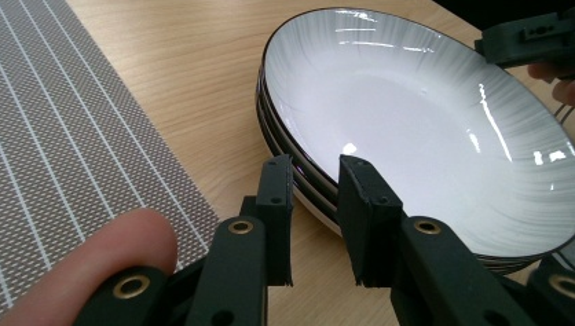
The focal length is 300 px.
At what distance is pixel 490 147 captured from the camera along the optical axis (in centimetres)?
19.2

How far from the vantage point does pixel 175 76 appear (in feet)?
0.64

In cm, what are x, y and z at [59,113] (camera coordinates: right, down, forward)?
(-11.7, -2.6, 15.4)

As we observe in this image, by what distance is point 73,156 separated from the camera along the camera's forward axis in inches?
5.55

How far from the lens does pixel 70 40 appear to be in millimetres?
190

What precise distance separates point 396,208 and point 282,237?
1.11 inches

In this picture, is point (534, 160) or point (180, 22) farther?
point (180, 22)

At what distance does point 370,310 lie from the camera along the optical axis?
133 mm

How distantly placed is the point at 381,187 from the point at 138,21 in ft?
0.75

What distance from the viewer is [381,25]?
210mm

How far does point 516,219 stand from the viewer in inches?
5.92

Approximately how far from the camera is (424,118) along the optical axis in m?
0.20

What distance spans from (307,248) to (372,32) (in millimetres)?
157

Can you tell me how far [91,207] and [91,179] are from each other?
0.049 feet

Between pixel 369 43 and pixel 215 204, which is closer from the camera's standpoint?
pixel 215 204

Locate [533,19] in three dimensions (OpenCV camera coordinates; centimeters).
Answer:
(15.5, -9.0, 18.6)

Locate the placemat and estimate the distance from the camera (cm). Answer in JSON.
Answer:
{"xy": [72, 129], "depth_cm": 15.0}

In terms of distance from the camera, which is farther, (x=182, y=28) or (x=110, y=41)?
(x=182, y=28)
